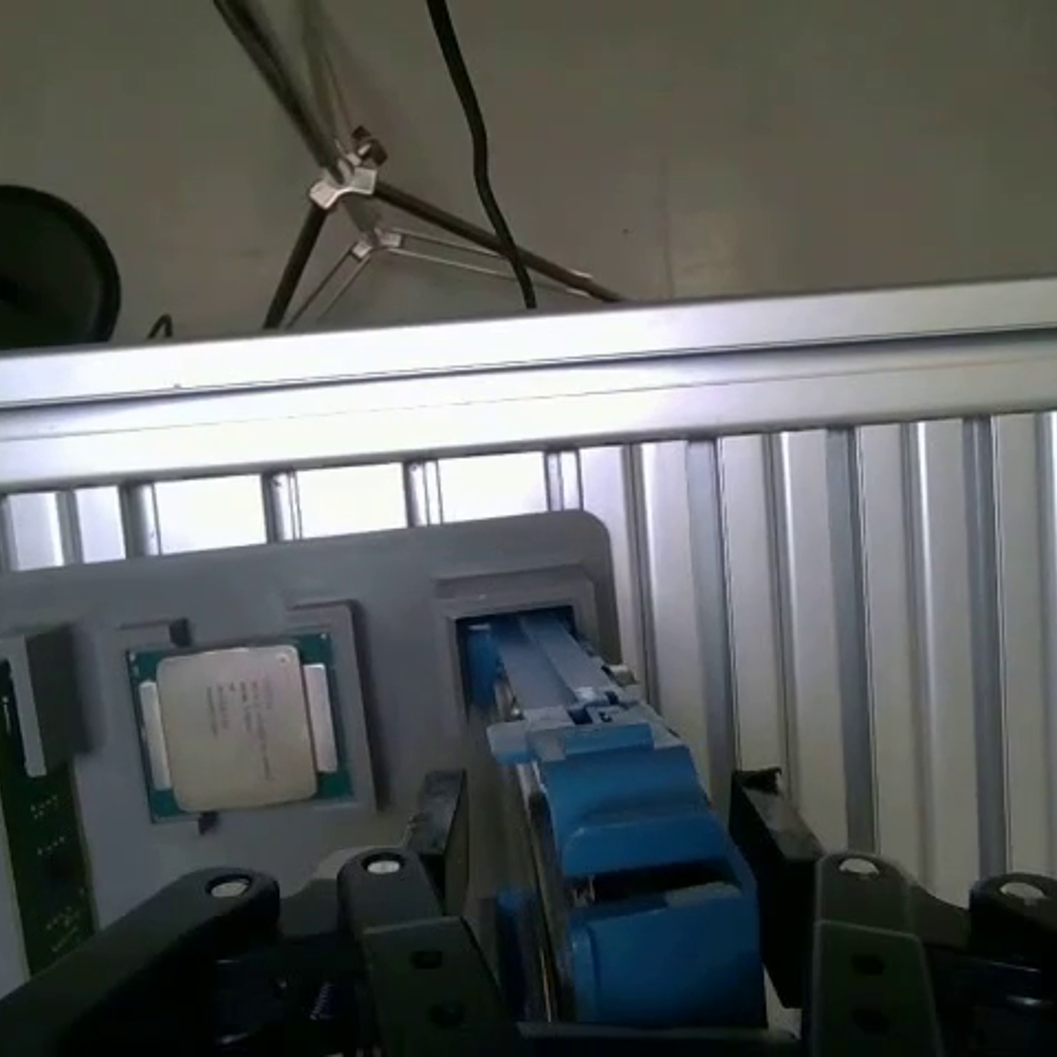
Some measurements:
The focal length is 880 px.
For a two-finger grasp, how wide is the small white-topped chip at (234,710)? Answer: Roughly 39 mm.
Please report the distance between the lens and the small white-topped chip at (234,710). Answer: 232 mm or so.
